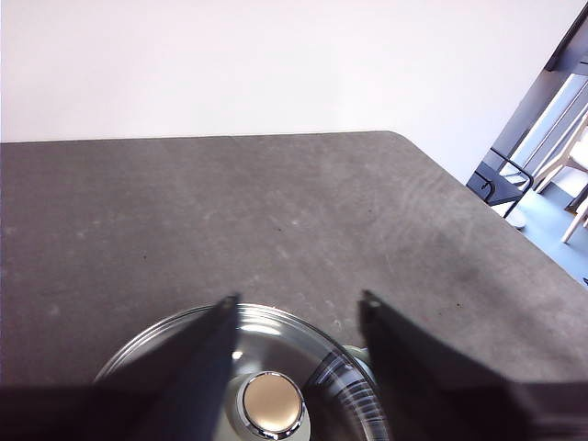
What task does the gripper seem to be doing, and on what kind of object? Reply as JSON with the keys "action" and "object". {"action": "reaching for or handling", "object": "round item with a shiny rim"}
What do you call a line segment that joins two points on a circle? A chord
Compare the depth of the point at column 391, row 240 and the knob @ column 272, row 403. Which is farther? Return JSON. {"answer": "point at column 391, row 240"}
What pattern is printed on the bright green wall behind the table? None; the wall is plain white
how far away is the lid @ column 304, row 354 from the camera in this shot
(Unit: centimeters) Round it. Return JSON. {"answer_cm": 40}
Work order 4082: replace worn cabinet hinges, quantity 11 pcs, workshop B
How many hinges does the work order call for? 11 pcs
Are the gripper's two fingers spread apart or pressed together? Spread apart
